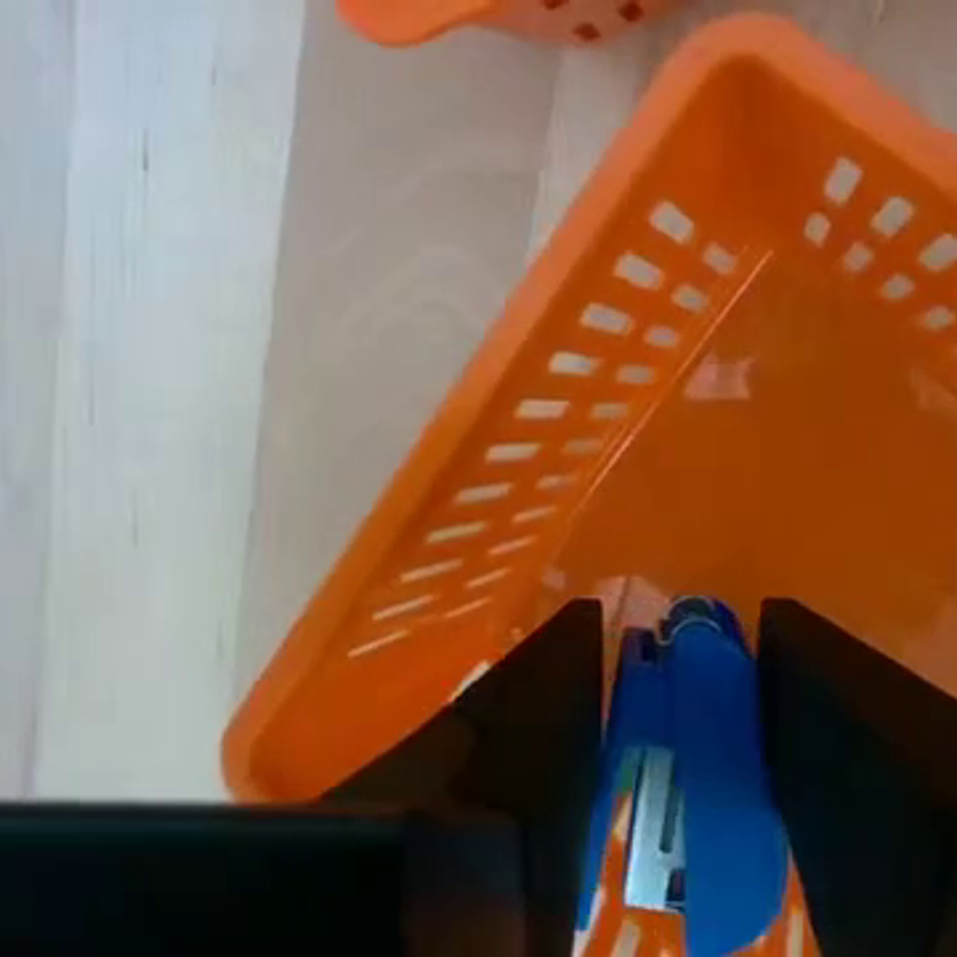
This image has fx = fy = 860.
Work out how the tool tip must move in its own frame to touch the orange basket at (937, 479). 45 mm right, 8 mm up and 37 mm forward.
Looking at this photo, what's the depth of the blue stapler at (684, 772)? 94 mm.
